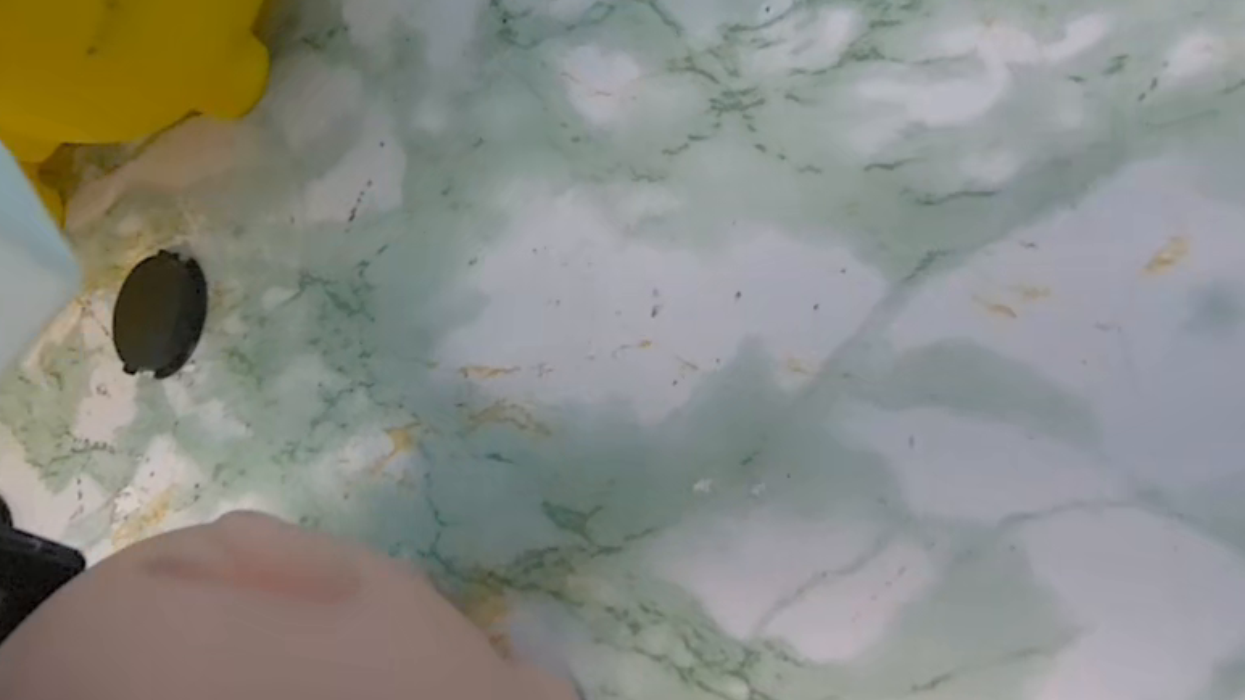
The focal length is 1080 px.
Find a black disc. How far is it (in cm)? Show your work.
Position in the image: (160, 311)
Edges: (160, 253), (160, 375)
Size in the image = 375 − 253 = 122 px
True size ≈ 3.3 cm
Distance = focal length × true size ÷ size in the image = 1080 × 3.3 ÷ 122 = 29.2 cm
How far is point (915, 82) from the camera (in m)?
0.215
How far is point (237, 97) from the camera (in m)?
0.305
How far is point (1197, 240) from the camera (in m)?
0.184
